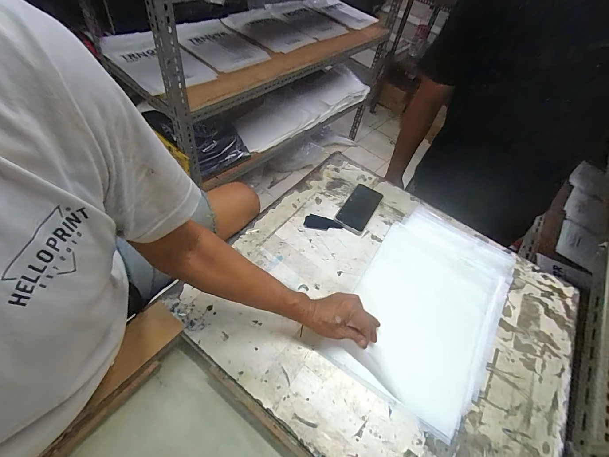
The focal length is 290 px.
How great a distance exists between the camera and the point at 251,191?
2.141 feet

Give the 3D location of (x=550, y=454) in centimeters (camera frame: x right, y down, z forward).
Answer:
(40.5, 37.2, 47.4)

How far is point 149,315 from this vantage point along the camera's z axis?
0.51m

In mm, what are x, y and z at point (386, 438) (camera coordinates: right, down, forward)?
(130, 335, 458)

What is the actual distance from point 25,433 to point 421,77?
8.502 ft

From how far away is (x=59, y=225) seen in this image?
0.21m

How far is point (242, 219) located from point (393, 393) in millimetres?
445

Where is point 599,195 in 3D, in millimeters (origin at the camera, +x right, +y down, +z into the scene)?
(1374, -156, 1343)

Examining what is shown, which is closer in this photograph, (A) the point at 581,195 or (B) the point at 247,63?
(B) the point at 247,63

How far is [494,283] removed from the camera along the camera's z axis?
0.65 meters

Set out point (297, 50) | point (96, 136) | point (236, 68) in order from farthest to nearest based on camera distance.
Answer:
1. point (297, 50)
2. point (236, 68)
3. point (96, 136)

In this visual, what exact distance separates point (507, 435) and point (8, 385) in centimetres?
65.9

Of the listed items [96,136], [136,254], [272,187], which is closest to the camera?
[96,136]

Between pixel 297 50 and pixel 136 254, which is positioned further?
pixel 297 50

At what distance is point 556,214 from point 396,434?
1.43 metres

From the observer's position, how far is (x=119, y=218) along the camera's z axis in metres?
0.27

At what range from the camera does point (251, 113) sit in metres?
1.56

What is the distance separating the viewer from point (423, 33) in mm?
2304

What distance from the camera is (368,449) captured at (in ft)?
1.47

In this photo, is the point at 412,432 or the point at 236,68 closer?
the point at 412,432

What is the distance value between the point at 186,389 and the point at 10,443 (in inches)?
9.57

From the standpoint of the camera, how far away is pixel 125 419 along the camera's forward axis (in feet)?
1.49

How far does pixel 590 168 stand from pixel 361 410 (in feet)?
5.42
